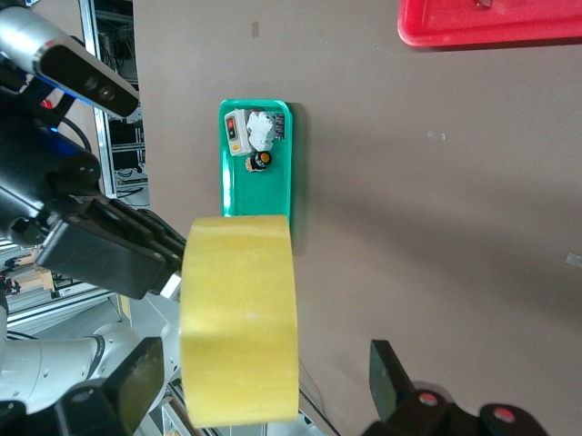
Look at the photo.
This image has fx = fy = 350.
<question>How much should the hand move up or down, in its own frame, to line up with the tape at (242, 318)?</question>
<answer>Up: 0.018 m.</answer>
